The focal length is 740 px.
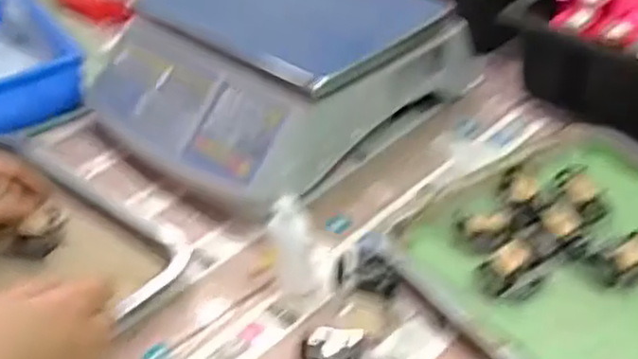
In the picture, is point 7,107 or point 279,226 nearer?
point 279,226

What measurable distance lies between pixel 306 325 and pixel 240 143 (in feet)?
0.585

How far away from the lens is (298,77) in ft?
2.043

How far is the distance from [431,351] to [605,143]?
28.2 centimetres

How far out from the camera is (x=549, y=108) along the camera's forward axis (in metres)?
0.768

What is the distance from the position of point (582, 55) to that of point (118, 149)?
0.455 metres

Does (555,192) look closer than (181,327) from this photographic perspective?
No

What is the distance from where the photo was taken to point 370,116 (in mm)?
670

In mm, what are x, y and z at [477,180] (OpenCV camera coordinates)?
(136, 1, 633)

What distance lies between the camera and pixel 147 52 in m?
0.753

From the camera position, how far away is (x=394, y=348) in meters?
0.520

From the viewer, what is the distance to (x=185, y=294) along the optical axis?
1.932 feet

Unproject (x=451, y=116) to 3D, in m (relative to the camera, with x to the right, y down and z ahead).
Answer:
(0.136, -0.064, 0.765)

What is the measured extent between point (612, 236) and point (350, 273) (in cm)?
21.2

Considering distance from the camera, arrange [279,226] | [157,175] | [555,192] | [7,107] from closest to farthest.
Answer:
1. [279,226]
2. [555,192]
3. [157,175]
4. [7,107]

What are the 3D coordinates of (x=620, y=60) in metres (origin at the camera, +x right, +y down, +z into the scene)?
(0.274, -0.108, 0.677)

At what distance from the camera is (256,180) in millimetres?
616

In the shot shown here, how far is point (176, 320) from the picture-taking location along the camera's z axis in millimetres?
561

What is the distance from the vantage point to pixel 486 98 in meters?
0.784

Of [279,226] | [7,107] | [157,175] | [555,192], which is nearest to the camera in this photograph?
[279,226]

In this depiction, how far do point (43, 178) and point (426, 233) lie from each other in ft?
1.103

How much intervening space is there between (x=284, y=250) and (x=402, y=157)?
0.205 m

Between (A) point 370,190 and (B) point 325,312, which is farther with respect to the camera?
(A) point 370,190
